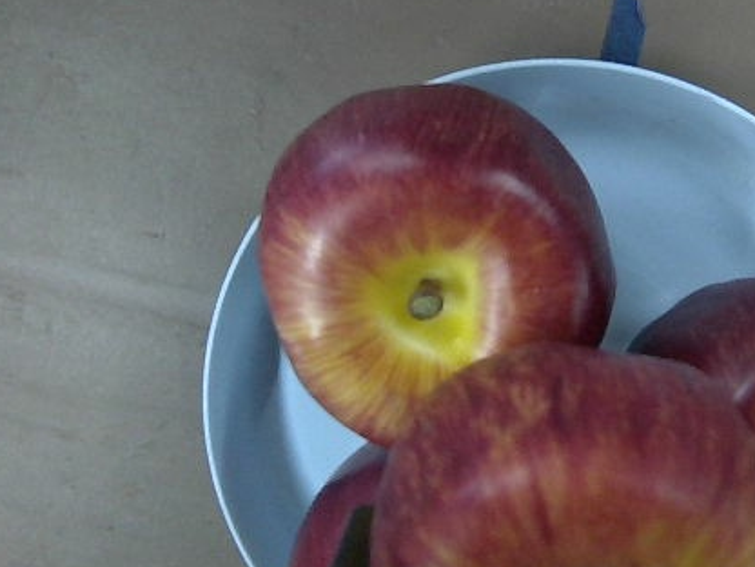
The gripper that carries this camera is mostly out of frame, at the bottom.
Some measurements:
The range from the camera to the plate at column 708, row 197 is 8 inches.
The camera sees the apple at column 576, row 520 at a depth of 4 inches.
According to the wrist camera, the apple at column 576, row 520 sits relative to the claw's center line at 1 inch up.
